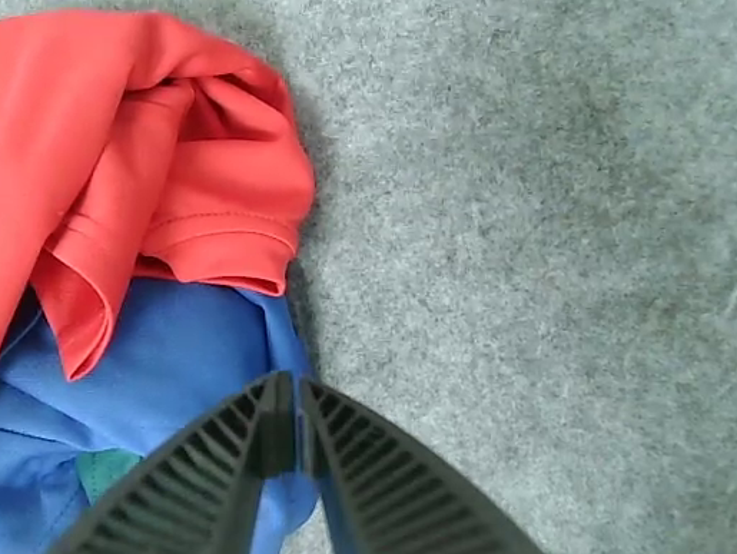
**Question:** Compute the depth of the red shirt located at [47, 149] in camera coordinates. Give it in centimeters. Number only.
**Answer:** 20.3

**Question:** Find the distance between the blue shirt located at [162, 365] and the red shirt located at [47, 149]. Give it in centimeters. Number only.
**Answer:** 8.0

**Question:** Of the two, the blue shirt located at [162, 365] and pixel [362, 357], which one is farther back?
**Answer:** pixel [362, 357]

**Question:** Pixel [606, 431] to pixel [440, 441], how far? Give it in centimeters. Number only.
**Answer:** 6.8

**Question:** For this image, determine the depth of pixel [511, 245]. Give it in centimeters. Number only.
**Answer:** 27.8

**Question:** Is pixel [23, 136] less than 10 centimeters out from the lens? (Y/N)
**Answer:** N

